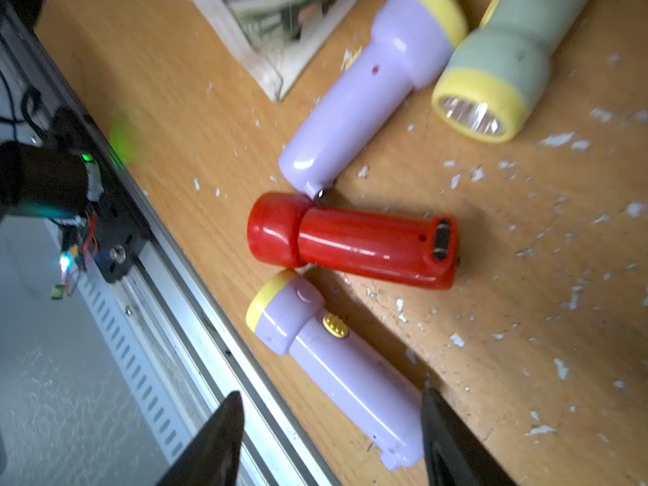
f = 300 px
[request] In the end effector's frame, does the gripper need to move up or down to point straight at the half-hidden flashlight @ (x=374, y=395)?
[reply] down
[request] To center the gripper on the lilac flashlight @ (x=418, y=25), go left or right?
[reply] right
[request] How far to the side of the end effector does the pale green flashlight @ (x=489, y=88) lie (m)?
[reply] 0.068 metres to the right
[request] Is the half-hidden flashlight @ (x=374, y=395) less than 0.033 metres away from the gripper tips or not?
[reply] no
